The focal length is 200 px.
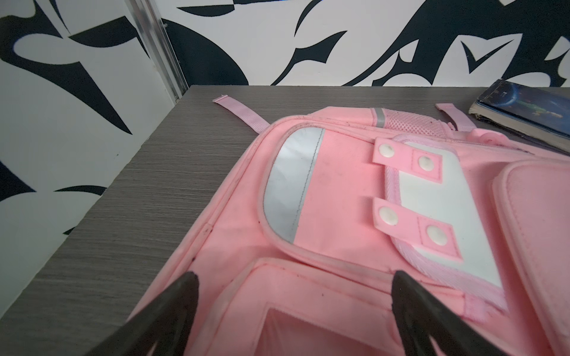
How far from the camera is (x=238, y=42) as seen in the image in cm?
38.4

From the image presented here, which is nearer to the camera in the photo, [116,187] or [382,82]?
[116,187]

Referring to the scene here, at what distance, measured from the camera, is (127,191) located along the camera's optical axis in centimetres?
23.9

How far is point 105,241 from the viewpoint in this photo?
198 mm

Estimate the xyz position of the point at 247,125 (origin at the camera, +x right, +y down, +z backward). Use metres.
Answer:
(-0.071, -0.067, -0.318)

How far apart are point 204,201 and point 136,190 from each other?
0.300ft

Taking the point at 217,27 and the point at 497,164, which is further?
the point at 217,27

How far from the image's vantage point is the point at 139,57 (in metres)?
0.358

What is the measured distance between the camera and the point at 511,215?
13.6cm

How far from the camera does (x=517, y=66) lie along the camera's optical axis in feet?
1.238

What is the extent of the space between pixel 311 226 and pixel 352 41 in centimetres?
35.9

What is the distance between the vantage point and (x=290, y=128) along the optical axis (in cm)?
22.0

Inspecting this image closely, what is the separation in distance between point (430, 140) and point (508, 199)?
73 millimetres

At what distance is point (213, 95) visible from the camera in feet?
1.278

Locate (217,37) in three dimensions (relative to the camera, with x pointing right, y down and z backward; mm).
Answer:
(-142, -238, -380)

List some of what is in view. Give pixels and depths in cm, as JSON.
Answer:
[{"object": "student bag", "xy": [333, 190], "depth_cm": 16.5}]

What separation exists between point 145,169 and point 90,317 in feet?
0.514

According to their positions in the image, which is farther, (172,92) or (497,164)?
(172,92)
